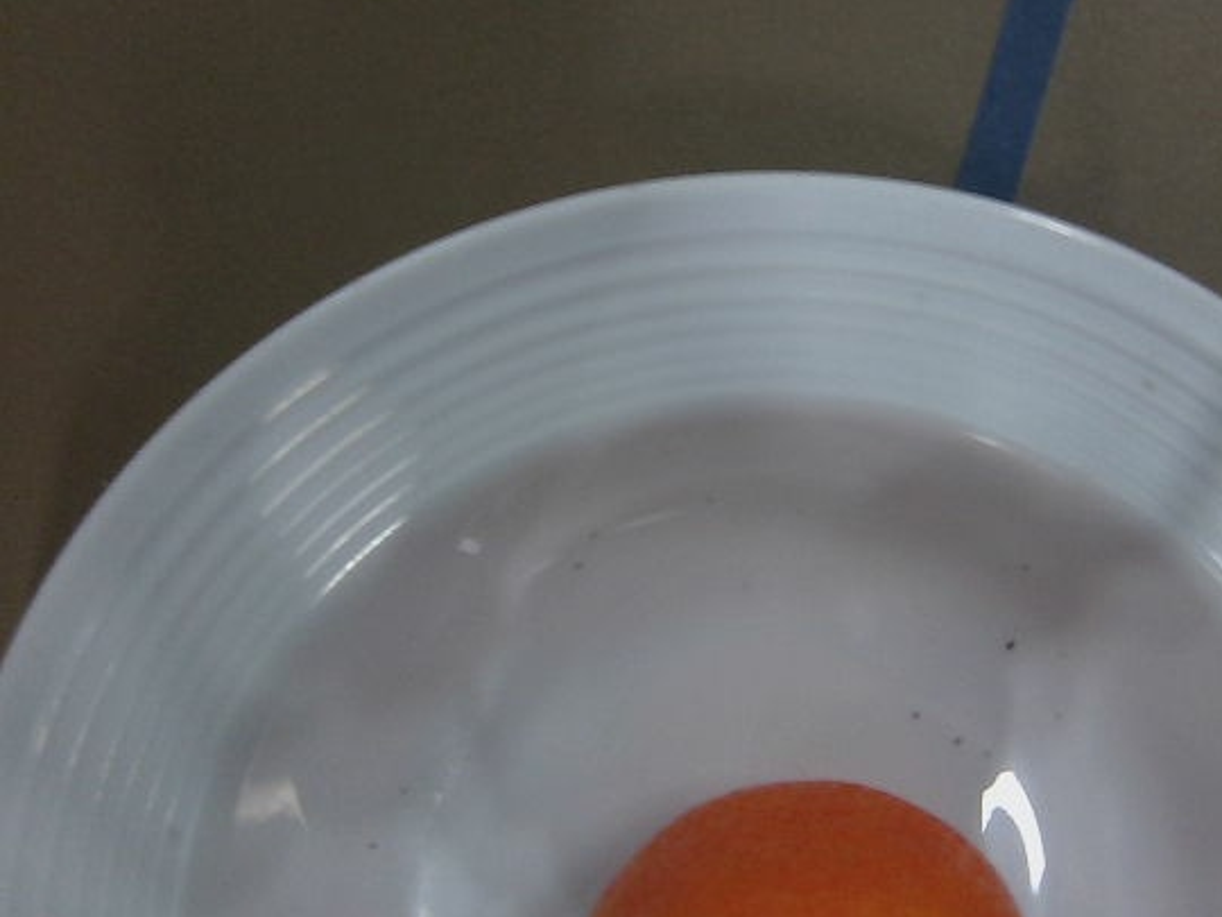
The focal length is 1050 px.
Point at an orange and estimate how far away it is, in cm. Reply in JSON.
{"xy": [811, 868], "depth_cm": 13.0}
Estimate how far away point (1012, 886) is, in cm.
16.3
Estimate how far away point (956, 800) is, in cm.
16.2
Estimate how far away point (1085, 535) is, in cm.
14.3
